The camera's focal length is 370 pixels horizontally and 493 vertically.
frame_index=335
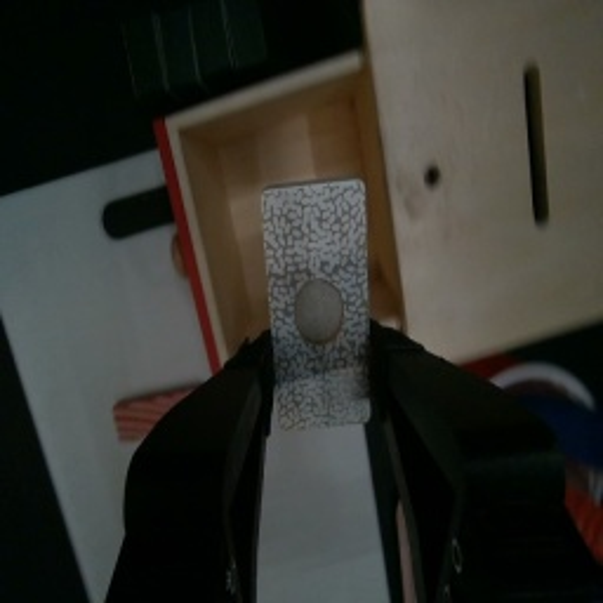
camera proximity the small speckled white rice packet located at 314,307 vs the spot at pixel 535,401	the small speckled white rice packet located at 314,307
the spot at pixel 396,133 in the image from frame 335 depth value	18 cm
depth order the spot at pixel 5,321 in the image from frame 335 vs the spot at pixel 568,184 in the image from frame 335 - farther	the spot at pixel 5,321 in the image from frame 335
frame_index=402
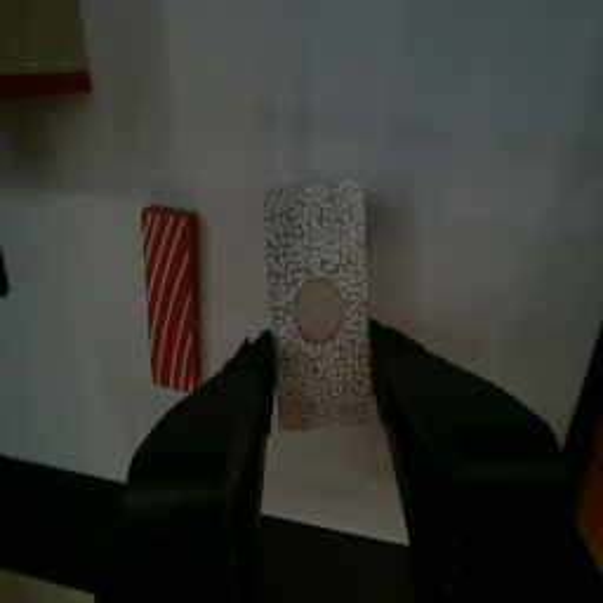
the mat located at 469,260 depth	17 cm
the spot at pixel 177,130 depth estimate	18 cm
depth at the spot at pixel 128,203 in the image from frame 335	29 cm
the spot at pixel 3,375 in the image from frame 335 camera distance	30 cm
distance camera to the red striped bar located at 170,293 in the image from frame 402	20 cm
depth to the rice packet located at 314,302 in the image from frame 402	13 cm
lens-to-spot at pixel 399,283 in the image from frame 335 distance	20 cm
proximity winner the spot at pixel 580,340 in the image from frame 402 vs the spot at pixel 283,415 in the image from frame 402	the spot at pixel 283,415 in the image from frame 402
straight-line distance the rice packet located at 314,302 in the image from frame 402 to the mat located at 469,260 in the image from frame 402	8 cm
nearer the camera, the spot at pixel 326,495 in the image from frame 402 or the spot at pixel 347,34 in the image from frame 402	the spot at pixel 347,34 in the image from frame 402
